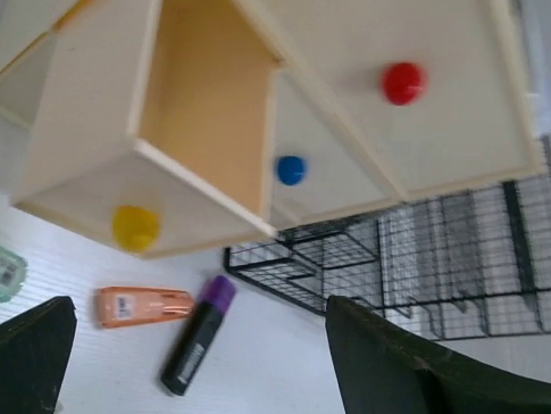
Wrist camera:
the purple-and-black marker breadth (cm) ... 2.4
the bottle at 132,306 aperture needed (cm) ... 2.4
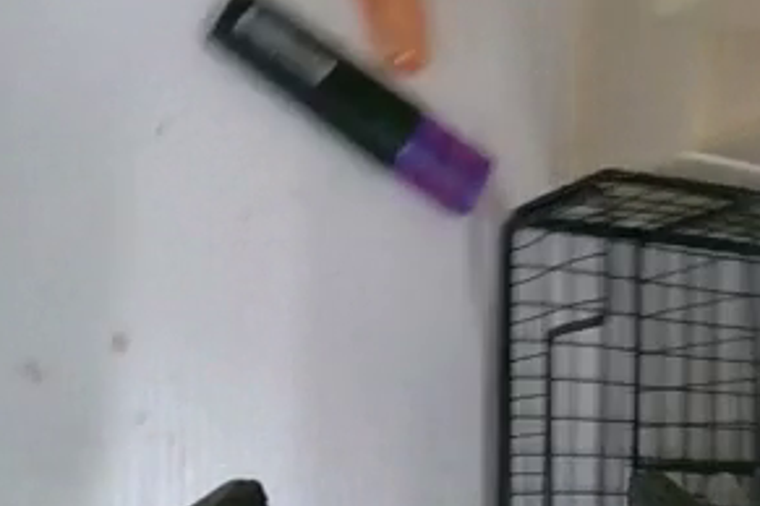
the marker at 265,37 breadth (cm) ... 2.3
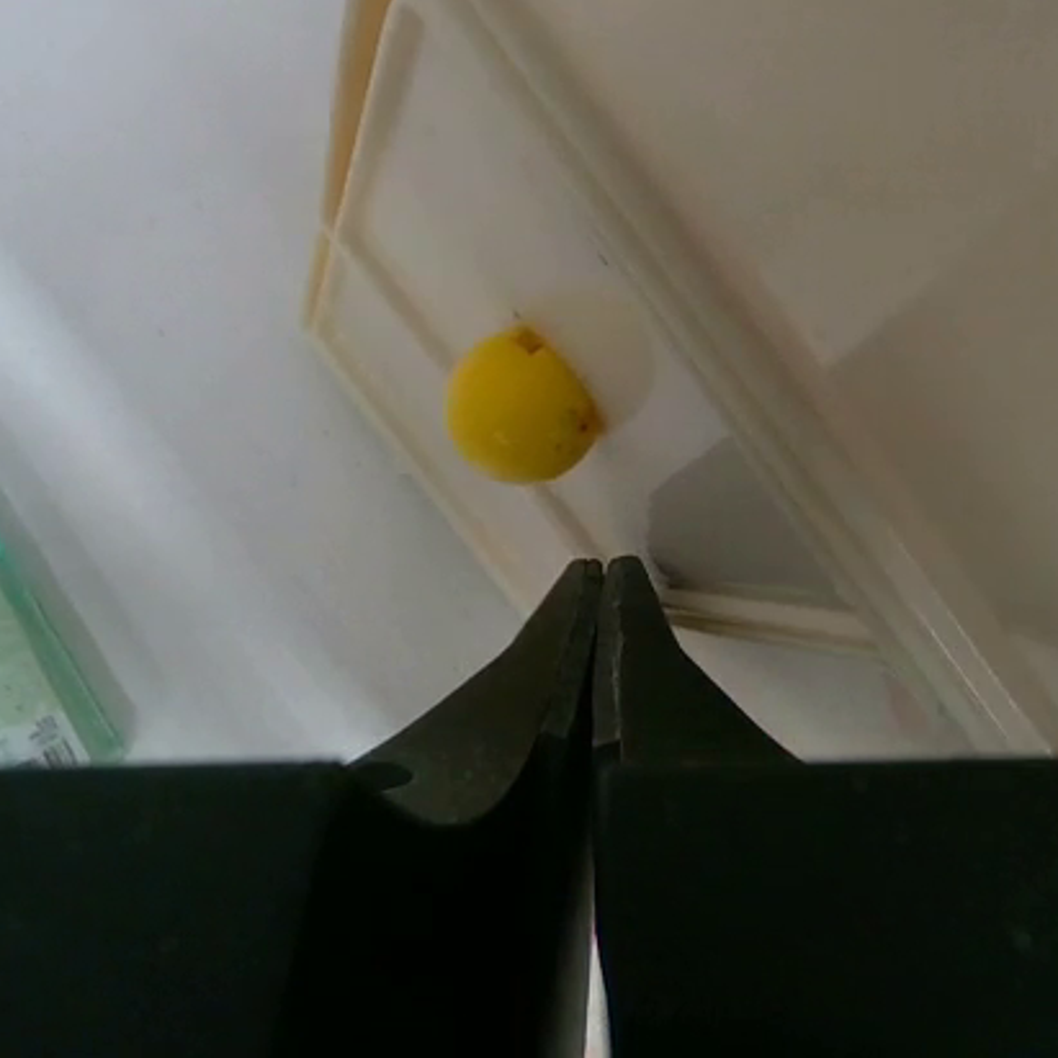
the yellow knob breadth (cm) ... 1.9
